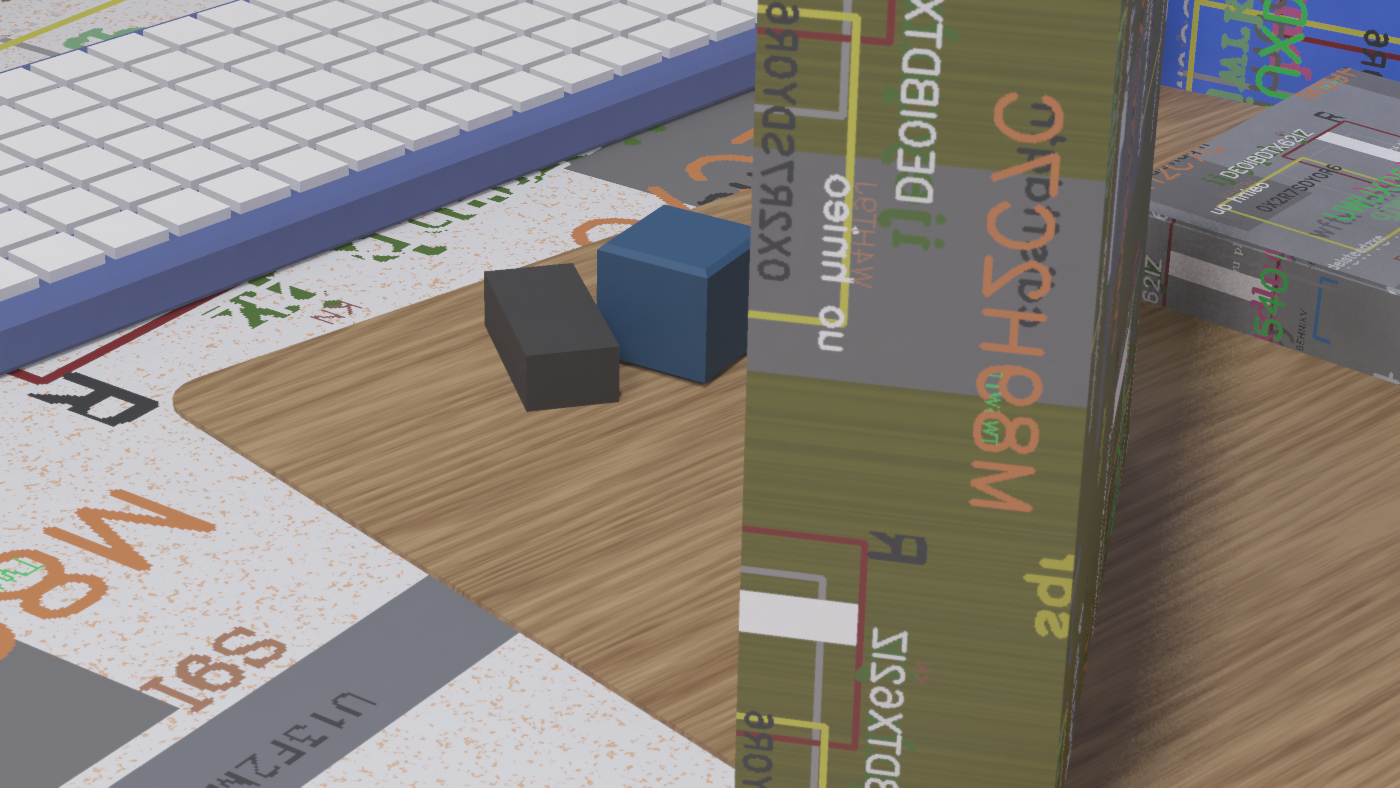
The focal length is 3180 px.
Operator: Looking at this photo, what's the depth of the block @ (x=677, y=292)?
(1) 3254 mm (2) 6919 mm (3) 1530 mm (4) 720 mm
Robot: (4)
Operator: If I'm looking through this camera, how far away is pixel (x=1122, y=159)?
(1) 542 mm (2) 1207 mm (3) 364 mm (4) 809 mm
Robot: (1)
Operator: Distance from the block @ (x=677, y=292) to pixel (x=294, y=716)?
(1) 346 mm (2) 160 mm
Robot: (2)
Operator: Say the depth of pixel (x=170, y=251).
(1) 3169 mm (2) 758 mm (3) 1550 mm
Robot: (2)
